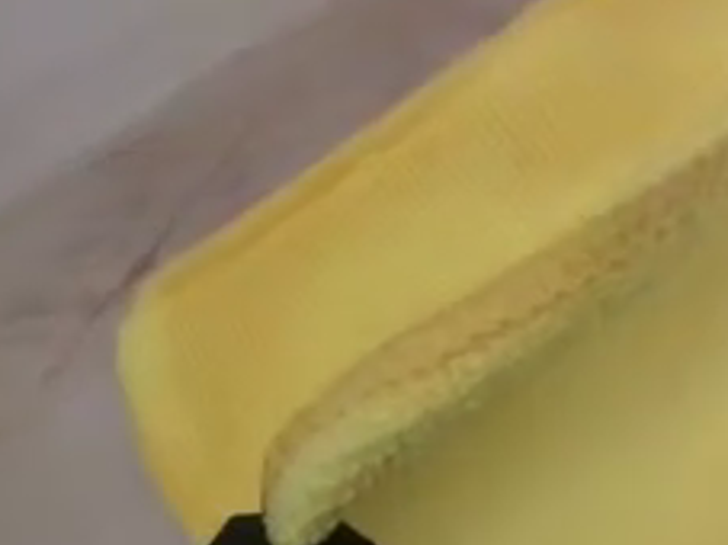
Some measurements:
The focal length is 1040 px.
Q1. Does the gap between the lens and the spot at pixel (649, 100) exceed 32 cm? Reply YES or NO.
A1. NO

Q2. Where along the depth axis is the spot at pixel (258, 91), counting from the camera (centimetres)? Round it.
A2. 20 cm

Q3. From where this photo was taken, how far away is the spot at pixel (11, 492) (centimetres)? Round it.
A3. 19 cm

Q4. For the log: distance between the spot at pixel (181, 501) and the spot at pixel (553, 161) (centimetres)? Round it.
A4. 9 cm

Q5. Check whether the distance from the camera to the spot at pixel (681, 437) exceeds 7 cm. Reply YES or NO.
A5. YES

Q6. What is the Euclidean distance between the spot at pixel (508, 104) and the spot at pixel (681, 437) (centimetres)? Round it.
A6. 6 cm

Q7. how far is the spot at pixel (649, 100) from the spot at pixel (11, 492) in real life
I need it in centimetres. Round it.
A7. 13 cm

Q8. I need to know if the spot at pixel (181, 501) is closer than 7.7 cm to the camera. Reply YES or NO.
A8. NO

